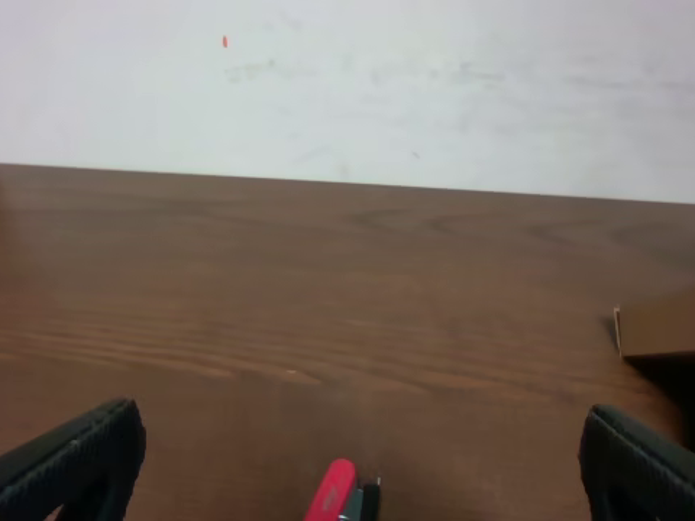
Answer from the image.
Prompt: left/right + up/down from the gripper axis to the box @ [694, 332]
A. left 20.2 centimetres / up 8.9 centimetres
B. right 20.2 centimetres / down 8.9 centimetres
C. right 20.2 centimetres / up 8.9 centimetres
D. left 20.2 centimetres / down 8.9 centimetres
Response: B. right 20.2 centimetres / down 8.9 centimetres

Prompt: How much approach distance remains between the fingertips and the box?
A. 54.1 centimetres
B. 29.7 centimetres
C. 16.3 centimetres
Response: C. 16.3 centimetres

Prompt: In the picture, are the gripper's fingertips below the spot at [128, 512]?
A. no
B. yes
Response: A. no

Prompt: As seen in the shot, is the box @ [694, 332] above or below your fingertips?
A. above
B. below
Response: A. above

